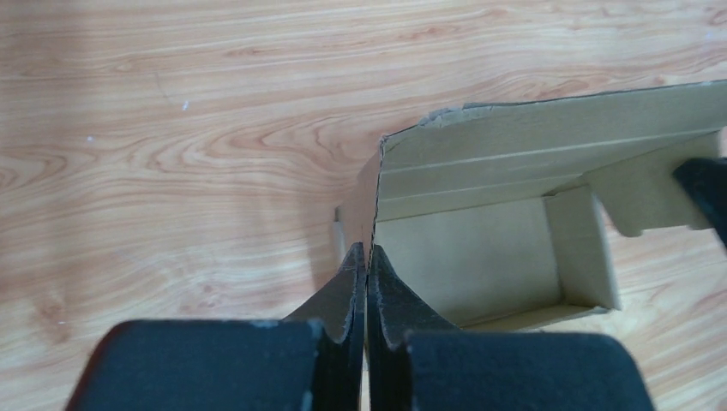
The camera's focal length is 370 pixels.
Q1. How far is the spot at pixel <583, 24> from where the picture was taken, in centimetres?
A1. 33.5 cm or so.

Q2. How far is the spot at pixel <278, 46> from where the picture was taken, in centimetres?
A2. 27.7 cm or so.

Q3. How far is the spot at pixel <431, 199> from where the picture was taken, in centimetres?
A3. 23.1 cm or so.

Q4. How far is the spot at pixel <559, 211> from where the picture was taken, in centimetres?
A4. 28.8 cm or so.

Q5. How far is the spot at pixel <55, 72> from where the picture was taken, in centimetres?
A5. 24.5 cm or so.

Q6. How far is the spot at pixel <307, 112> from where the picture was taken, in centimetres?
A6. 27.5 cm or so.

